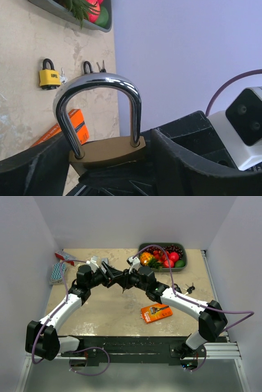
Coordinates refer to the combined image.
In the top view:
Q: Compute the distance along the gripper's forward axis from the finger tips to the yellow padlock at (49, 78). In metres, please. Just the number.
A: 0.209
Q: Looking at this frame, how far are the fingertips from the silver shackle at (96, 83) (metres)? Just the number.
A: 0.075
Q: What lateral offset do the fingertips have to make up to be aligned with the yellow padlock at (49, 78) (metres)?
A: 0.144 left
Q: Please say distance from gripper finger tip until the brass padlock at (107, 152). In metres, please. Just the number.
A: 0.023
